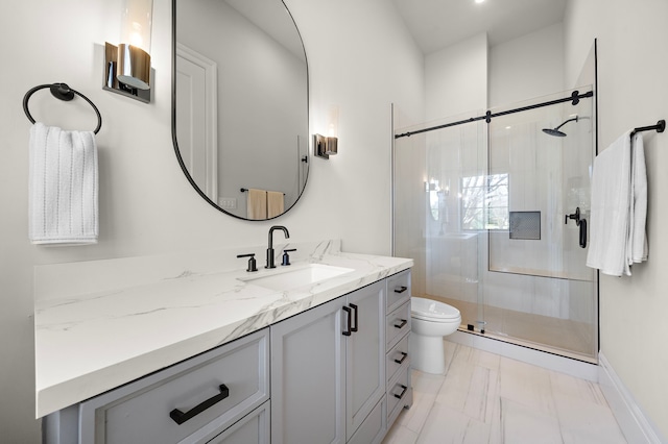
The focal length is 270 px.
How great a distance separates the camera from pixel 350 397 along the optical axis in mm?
1044

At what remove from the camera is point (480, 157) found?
2.56 metres

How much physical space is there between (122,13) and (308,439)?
5.00 ft

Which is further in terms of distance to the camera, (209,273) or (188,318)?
(209,273)

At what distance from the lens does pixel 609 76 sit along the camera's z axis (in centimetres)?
167

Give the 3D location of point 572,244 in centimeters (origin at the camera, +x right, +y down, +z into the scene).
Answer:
(193, 18, 219)

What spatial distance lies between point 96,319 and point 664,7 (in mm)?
2178

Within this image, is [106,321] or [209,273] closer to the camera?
[106,321]

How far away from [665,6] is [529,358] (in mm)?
2221

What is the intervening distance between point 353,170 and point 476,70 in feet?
7.64

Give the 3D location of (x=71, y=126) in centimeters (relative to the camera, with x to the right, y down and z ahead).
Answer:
(-81, -29, 83)

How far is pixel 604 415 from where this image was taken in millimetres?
1554

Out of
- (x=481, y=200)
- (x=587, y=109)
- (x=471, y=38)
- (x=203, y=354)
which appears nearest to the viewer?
(x=203, y=354)

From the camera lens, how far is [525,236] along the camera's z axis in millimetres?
2512

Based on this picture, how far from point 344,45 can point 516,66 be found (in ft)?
8.27

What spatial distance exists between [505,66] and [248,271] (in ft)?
12.9

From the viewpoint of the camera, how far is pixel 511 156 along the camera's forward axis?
8.37 feet

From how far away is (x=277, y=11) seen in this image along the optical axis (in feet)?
4.91

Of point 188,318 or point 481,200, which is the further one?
point 481,200

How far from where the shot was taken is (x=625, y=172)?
1.27m

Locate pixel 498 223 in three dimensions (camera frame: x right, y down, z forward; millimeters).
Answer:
(1545, 15, 2547)

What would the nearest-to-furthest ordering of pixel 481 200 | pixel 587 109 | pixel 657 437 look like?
pixel 657 437
pixel 587 109
pixel 481 200

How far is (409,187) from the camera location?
9.19ft
